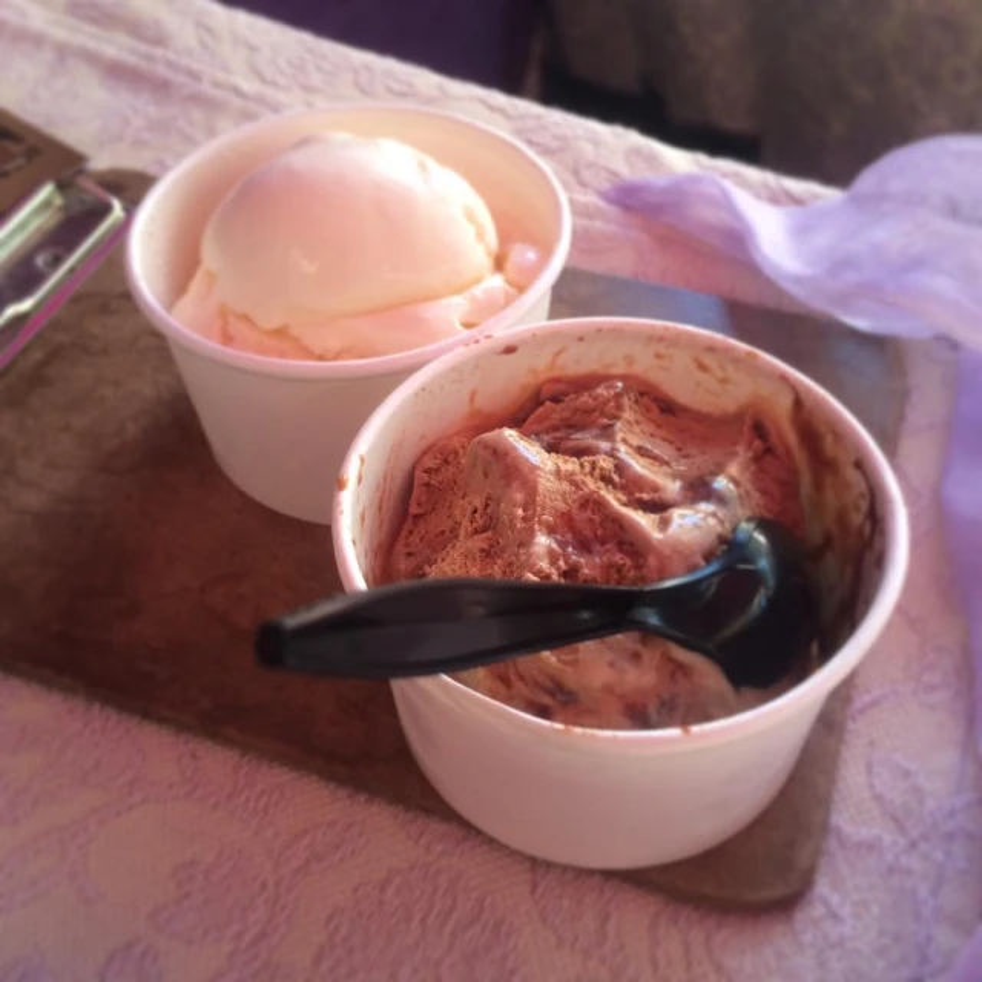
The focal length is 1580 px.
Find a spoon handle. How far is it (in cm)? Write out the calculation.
Location: (438, 628)
Opposite edges: (257, 646), (631, 606)
Size in the image = sqrt((631 - 257)**2 + (646 - 606)**2) = 376 px
Actual size ~ 5.7 cm
Distance = focal length * actual size / size in the image = 1580 * 5.7 / 376 = 24.0 cm
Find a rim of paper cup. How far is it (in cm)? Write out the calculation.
Location: (672, 732)
Opposite edges: (346, 456), (893, 603)
Size in the image = sqrt((893 - 346)**2 + (603 - 456)**2) = 566 px
Actual size ~ 9.2 cm
Distance = focal length * actual size / size in the image = 1580 * 9.2 / 566 = 25.7 cm
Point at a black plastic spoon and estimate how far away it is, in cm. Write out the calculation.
Location: (551, 616)
Opposite edges: (257, 643), (813, 602)
Size in the image = sqrt((813 - 257)**2 + (643 - 602)**2) = 558 px
Actual size ~ 8.9 cm
Distance = focal length * actual size / size in the image = 1580 * 8.9 / 558 = 25.2 cm
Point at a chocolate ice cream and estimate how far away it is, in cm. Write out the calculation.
Location: (599, 530)
Opposite edges: (390, 579), (795, 474)
Size in the image = sqrt((795 - 390)**2 + (579 - 474)**2) = 418 px
Actual size ~ 7.4 cm
Distance = focal length * actual size / size in the image = 1580 * 7.4 / 418 = 28.0 cm
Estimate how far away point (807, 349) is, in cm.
38.3
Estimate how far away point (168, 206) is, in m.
0.356
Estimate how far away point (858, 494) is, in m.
0.277
